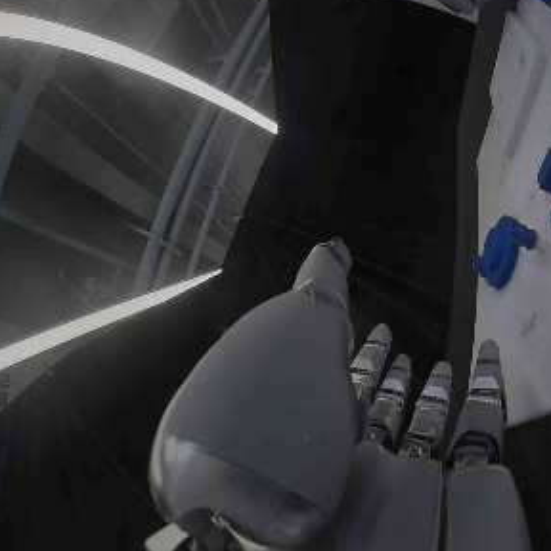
- closest between the spot at pixel (368, 259) and the spot at pixel (534, 324): The spot at pixel (534, 324)
- d(the spot at pixel (534, 324), the spot at pixel (175, 192)): 2.3 m
- the spot at pixel (496, 274) vs the spot at pixel (96, 219) nearer: The spot at pixel (496, 274)
- the spot at pixel (90, 165) z distance from camera: 1.7 m
- the spot at pixel (165, 125) camera depth: 2.2 m
